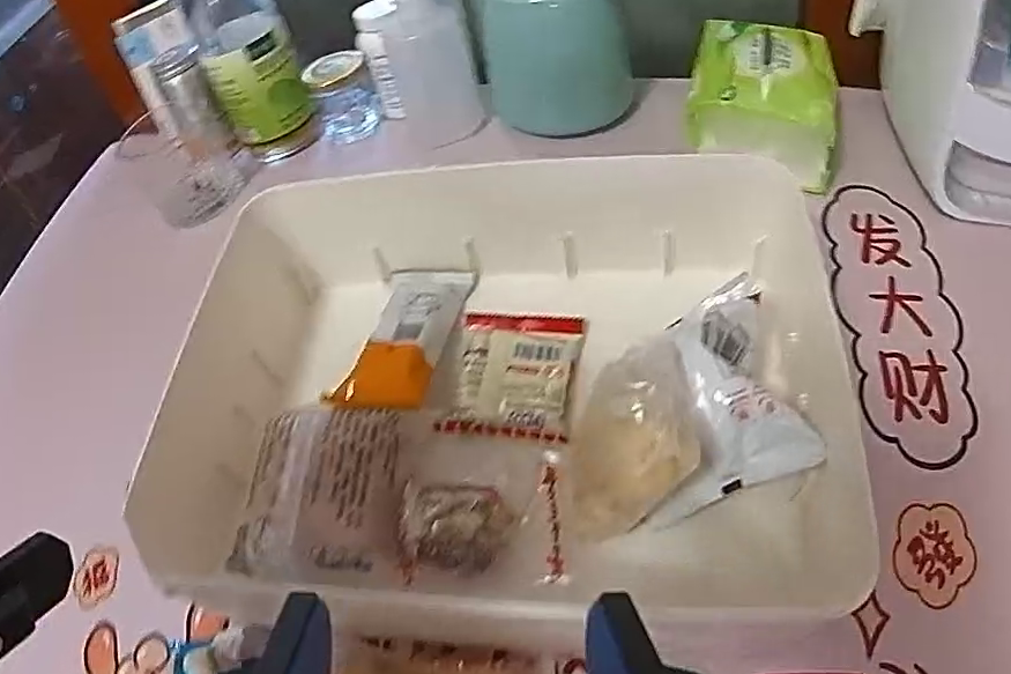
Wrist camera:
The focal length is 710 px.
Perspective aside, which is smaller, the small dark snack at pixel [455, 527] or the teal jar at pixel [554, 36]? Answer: the small dark snack
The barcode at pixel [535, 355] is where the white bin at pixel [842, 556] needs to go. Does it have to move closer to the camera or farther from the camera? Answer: farther
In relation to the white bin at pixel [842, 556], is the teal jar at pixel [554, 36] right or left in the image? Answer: left
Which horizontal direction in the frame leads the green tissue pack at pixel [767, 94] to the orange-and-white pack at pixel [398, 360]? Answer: left
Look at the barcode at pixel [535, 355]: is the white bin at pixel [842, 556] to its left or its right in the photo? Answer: right
